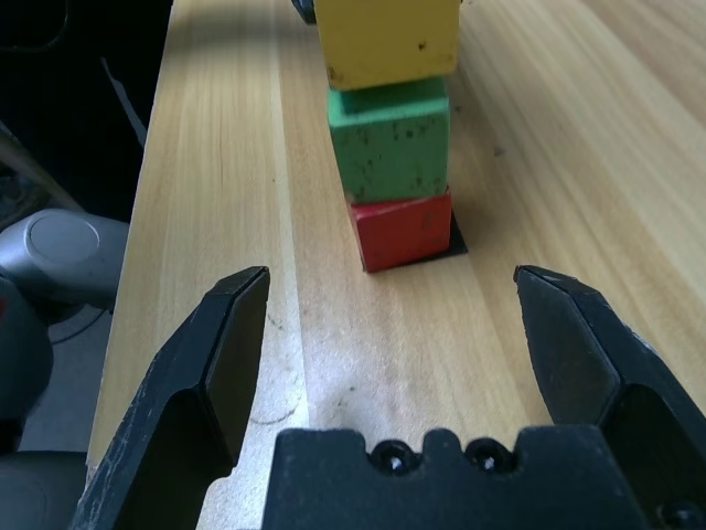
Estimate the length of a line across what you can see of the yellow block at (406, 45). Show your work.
Actual size ≈ 4.0 cm
Edges: (322, 45), (457, 45)
Apparent size = 457 - 322 = 135 px
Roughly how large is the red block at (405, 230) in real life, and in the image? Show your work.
Actual size ≈ 4.0 cm
Edges: (357, 238), (449, 224)
Apparent size = sqrt((449 - 357)^2 + (238 - 224)^2) = 93 px
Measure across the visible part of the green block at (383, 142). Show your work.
Actual size ≈ 3.9 cm
Edges: (335, 148), (449, 135)
Apparent size = sqrt((449 - 335)^2 + (148 - 135)^2) = 115 px
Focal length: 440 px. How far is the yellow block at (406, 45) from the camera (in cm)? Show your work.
Depth = focal length * actual size / apparent size = 440 * 4.0 / 135 = 13.0 cm
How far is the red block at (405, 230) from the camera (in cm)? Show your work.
Depth = focal length * actual size / apparent size = 440 * 4.0 / 93 = 18.9 cm
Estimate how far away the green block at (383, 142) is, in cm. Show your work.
Depth = focal length * actual size / apparent size = 440 * 3.9 / 115 = 14.9 cm
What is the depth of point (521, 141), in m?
0.234
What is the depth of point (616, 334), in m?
0.086
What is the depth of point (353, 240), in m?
0.213
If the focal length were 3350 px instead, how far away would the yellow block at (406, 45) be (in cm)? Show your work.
Depth = focal length * actual size / apparent size = 3350 * 4.0 / 135 = 99.3 cm
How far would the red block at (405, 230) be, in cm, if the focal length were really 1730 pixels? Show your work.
Depth = focal length * actual size / apparent size = 1730 * 4.0 / 93 = 74.4 cm
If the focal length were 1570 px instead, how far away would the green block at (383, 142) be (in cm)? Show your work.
Depth = focal length * actual size / apparent size = 1570 * 3.9 / 115 = 53.2 cm
